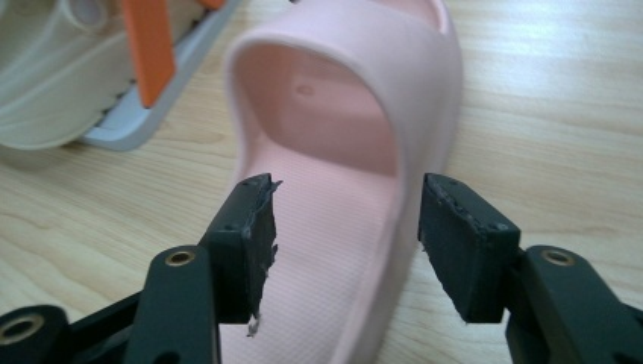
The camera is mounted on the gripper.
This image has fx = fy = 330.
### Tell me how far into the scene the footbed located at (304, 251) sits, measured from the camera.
Around 165 millimetres.

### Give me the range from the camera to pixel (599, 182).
Somewhere near 153 millimetres.

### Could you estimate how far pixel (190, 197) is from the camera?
199 millimetres, roughly.

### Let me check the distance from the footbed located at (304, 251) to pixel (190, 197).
That's roughly 82 millimetres.

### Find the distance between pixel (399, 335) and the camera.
141 millimetres, roughly.

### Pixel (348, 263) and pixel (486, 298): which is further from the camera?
pixel (348, 263)

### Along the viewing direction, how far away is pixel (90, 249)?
The camera is 197 millimetres from pixel (90, 249).

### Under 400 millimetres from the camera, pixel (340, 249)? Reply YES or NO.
YES

